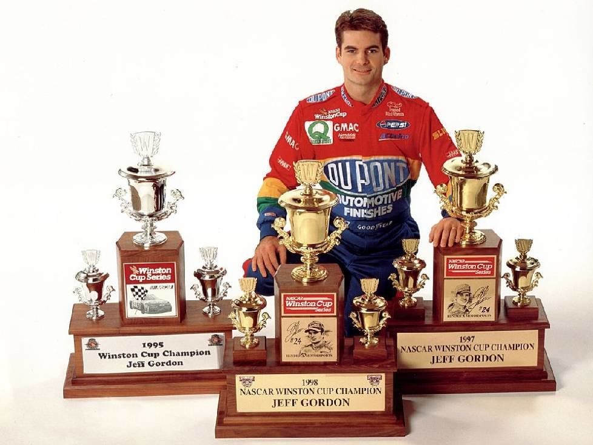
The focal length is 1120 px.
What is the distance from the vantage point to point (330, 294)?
3.88 metres

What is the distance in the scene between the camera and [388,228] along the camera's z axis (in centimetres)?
478

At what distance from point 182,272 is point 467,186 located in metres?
1.13

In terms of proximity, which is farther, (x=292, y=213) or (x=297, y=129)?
(x=297, y=129)

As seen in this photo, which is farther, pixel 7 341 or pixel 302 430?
pixel 7 341

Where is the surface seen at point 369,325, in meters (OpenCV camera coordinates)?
(0.26, 0.37, 4.00)

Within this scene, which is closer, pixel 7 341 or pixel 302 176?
pixel 302 176

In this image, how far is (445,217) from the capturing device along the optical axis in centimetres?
432

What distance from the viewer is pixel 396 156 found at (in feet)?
15.2

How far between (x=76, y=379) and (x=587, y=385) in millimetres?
1988

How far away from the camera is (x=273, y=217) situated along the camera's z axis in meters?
4.61

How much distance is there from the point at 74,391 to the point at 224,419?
2.20 ft

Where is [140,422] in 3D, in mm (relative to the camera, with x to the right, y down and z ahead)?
(-578, 742, 4141)

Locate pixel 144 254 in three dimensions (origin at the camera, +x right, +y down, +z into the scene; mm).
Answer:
(-568, 121, 4184)

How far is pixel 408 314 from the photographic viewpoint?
4.28 metres

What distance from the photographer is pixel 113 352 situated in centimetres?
432

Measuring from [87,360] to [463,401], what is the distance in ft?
4.77

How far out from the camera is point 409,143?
4617 millimetres

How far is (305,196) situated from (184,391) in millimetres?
977

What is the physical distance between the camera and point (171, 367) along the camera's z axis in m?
4.35

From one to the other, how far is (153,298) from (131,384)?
1.17 feet
